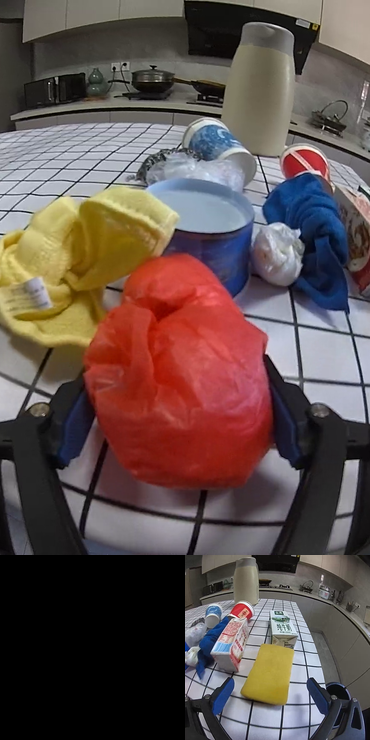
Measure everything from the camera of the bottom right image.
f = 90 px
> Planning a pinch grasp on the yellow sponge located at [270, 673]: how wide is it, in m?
About 0.060 m.
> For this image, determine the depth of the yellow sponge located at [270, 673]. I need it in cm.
About 12.8 cm.
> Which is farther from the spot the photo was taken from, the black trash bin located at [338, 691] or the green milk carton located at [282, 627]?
The black trash bin.
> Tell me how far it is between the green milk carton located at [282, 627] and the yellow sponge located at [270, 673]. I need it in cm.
About 10.1 cm.
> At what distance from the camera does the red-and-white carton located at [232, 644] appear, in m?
About 0.128 m.
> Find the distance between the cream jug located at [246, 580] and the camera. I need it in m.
About 0.272 m.
